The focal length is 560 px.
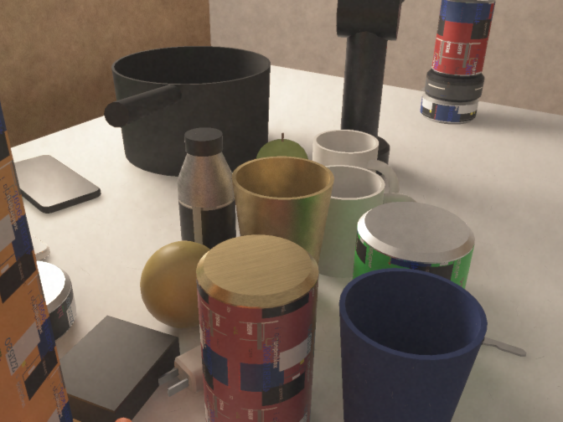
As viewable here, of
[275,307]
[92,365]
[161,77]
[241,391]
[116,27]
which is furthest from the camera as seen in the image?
[116,27]

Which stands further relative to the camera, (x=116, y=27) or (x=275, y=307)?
(x=116, y=27)

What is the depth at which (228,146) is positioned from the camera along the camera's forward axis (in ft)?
2.21

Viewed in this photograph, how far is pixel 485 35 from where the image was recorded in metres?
0.81

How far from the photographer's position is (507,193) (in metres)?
0.65

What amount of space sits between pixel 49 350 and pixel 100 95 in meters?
0.82

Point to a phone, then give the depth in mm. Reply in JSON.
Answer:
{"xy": [53, 184], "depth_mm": 637}

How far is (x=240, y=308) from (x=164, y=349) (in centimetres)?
13.3

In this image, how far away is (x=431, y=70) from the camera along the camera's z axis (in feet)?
2.85

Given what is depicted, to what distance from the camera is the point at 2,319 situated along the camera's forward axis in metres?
0.25

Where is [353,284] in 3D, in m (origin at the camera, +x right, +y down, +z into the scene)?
(0.039, 0.040, 0.303)

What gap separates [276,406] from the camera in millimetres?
308

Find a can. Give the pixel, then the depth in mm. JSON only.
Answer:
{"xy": [447, 110], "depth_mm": 849}

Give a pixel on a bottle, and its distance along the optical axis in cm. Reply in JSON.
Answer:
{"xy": [206, 190], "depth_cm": 44.0}

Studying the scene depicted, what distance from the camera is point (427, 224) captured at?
0.36 metres

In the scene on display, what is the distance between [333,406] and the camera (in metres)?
0.37

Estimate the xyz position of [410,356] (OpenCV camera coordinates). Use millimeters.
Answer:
(58, 66, 255)

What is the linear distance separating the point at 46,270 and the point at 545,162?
617 millimetres

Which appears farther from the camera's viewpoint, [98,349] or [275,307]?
[98,349]

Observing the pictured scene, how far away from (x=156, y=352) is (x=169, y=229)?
205 millimetres
